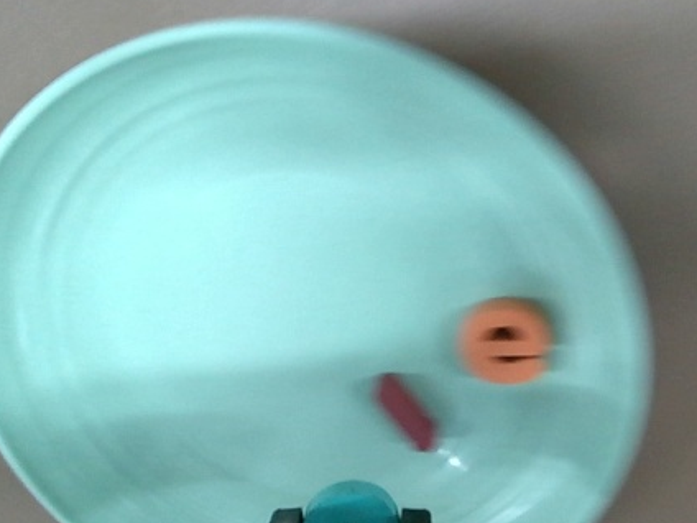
### What's the depth to point x=219, y=502? [metres] No need to be exact.
0.22 meters from the camera.

### Point to a green plate. Don't guess: give "absent" if it isn't shown.
x=222, y=282

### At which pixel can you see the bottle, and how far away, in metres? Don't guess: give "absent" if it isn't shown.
absent

### How far would I have to move to get from point x=364, y=435 to point x=7, y=382 in a straight line? [metres] No need to be exact.
About 0.11 meters apart.

